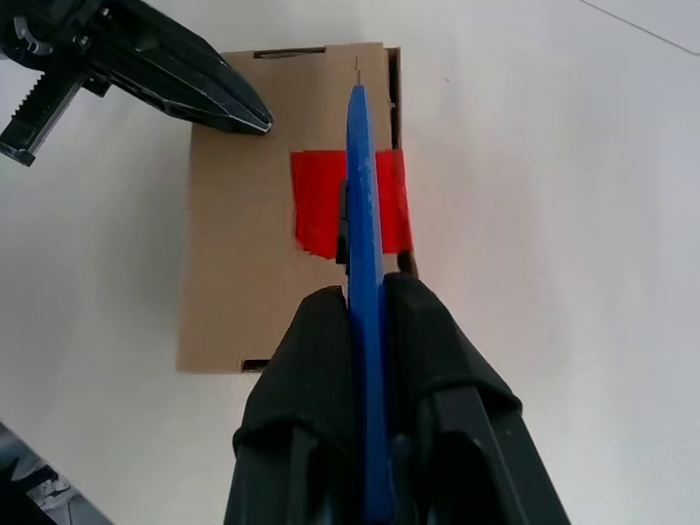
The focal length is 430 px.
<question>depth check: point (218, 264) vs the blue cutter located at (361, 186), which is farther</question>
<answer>Point (218, 264), by depth.</answer>
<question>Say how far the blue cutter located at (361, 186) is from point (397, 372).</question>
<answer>Close to 4.3 cm.</answer>
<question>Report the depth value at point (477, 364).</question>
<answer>Point (477, 364) sits about 6.4 cm away.</answer>
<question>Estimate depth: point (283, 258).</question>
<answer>Estimated at 15.6 cm.</answer>
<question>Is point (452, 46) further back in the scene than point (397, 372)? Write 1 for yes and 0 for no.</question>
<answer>1</answer>
